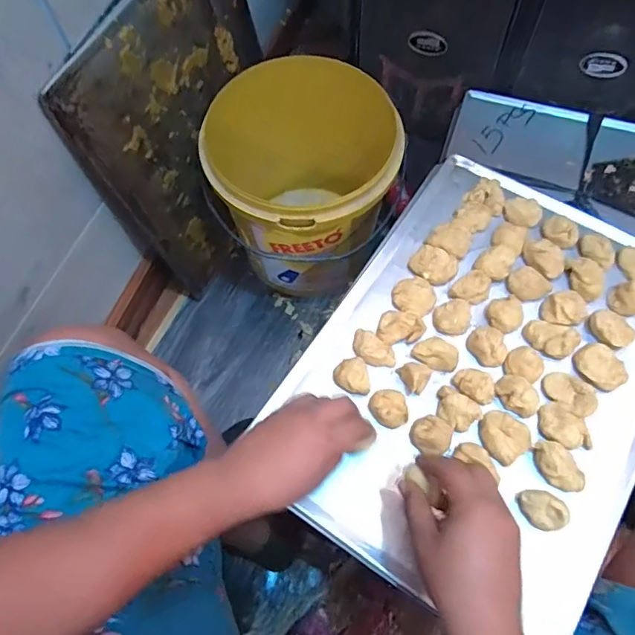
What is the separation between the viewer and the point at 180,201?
76.6 centimetres

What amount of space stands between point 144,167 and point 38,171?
5.86 inches

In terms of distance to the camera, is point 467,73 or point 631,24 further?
point 467,73

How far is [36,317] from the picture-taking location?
0.64m

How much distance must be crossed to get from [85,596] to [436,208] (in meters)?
0.50

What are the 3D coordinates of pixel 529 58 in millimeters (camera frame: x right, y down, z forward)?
(355, -434, 812)

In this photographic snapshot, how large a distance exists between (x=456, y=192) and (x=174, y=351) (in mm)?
553

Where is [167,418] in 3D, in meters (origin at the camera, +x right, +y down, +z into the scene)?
(-0.141, 0.095, 0.456)

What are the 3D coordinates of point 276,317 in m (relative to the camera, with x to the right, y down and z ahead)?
(-0.076, -0.001, 0.897)

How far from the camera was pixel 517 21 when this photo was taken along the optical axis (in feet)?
2.52

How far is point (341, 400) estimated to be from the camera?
41.5 centimetres

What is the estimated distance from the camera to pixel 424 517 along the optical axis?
36.8 cm

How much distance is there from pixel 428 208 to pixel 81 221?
455 mm

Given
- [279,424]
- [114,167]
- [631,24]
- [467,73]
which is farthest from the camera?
[467,73]

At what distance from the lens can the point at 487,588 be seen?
0.33 m

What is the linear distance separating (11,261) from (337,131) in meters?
0.54

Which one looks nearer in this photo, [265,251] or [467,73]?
[265,251]

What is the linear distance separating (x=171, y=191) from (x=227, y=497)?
525mm

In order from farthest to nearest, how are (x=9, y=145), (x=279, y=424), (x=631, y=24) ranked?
(x=631, y=24) > (x=9, y=145) > (x=279, y=424)

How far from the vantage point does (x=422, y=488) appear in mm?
378

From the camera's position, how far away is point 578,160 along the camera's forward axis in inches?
31.70

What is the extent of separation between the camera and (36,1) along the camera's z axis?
48.2 cm

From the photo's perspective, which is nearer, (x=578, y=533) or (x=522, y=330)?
(x=578, y=533)
